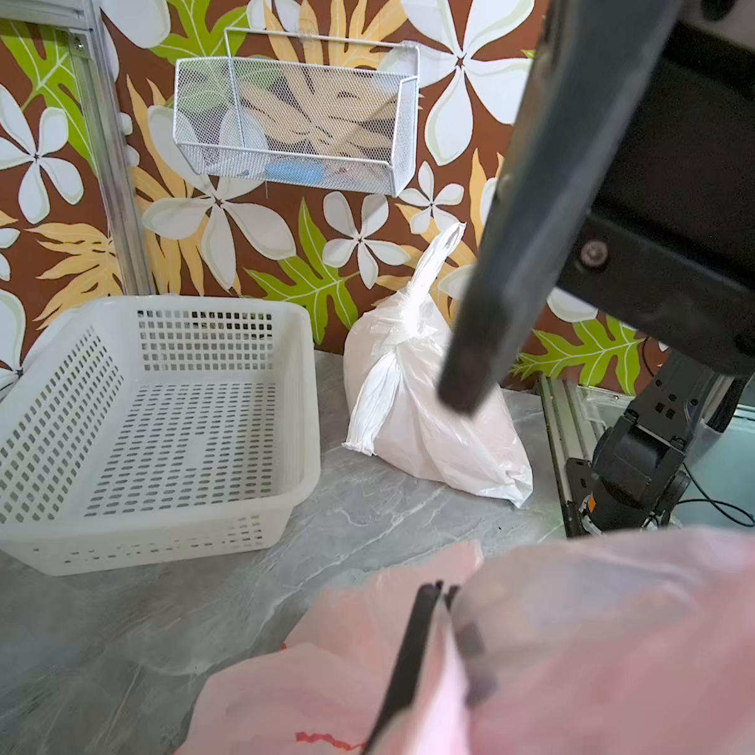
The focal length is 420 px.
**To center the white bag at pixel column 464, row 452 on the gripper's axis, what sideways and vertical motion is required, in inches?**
1.2 inches right; 8.0 inches down

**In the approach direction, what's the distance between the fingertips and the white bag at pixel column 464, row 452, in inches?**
13.0 inches

